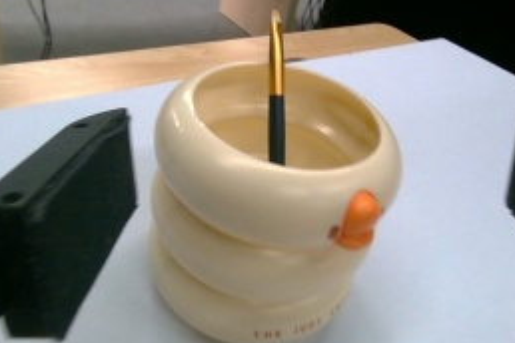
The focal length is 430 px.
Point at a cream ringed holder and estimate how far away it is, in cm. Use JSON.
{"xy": [274, 204], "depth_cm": 14.3}
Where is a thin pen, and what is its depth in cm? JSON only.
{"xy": [276, 88], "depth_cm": 19.5}
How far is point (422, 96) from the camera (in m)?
0.441
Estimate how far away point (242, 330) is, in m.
0.175
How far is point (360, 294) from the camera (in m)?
0.225
